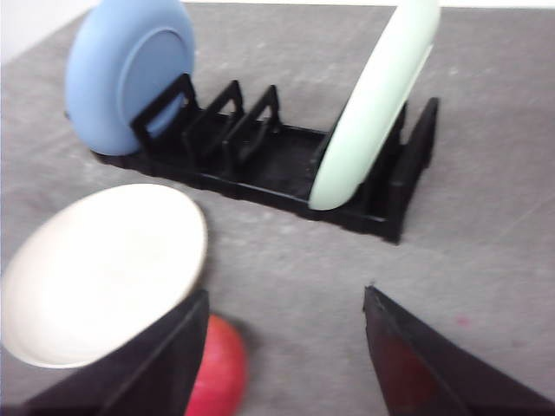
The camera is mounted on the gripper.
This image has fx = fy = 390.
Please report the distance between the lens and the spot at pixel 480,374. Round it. 8 cm
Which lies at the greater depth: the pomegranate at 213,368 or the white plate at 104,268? The white plate
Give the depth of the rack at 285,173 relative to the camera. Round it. 43 cm
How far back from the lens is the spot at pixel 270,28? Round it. 69 cm
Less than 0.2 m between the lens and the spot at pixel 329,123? No
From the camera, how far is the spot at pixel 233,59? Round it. 64 cm
